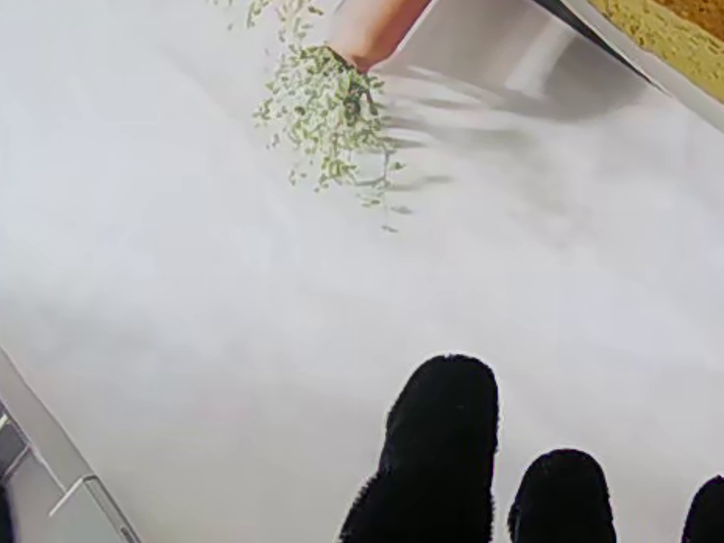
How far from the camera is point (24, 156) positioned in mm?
1039

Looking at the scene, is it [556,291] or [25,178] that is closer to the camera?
[556,291]

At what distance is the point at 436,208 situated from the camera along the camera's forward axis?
0.795 metres

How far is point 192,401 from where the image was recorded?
870mm

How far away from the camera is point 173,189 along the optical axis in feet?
3.075

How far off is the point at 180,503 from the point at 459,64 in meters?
0.494

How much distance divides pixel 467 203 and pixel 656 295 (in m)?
0.195

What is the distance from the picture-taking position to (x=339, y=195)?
2.782 feet

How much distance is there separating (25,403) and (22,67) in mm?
389

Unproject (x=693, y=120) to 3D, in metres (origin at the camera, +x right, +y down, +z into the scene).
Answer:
(0.281, -0.128, 0.688)

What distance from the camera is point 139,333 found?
0.916 meters

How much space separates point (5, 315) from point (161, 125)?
10.51 inches

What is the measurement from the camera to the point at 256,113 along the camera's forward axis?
0.910 m

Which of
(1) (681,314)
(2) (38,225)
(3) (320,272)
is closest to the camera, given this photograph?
(1) (681,314)

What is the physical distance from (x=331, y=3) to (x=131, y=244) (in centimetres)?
32.2

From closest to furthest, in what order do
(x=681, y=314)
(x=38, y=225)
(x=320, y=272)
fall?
(x=681, y=314)
(x=320, y=272)
(x=38, y=225)

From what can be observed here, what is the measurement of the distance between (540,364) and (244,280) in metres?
0.317

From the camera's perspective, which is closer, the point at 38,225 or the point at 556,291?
the point at 556,291

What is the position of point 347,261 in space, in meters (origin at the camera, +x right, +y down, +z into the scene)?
(-0.009, -0.009, 0.830)

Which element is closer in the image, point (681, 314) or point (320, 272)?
point (681, 314)

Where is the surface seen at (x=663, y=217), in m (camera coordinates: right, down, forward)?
(0.255, -0.046, 0.687)

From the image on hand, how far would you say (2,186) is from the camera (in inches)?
41.14

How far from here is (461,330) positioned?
0.759m
